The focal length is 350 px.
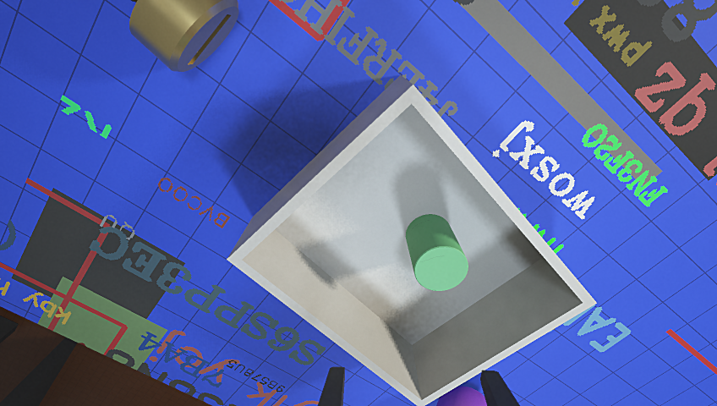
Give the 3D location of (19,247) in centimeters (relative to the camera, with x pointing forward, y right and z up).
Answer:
(20.2, -19.5, -2.5)

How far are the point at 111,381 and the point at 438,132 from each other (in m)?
1.64

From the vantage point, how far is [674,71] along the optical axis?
0.536 ft

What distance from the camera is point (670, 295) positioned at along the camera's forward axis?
0.710 feet

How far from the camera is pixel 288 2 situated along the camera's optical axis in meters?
0.15

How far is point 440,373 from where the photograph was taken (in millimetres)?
197

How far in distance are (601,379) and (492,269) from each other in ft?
0.43

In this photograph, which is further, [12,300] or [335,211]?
[12,300]

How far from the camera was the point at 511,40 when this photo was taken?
0.16m

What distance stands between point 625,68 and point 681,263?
12.6 centimetres

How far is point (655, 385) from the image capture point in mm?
249

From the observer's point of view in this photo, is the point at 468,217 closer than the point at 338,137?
No

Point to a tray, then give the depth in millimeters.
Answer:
(369, 263), 203 millimeters

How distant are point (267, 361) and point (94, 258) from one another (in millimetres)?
124

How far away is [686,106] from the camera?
170 millimetres

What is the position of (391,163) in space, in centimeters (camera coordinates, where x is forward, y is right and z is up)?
(17.8, 1.7, 2.0)

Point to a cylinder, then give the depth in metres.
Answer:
(435, 253), 0.161 metres

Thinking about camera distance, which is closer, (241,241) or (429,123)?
(429,123)

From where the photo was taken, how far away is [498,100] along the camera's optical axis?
169 mm
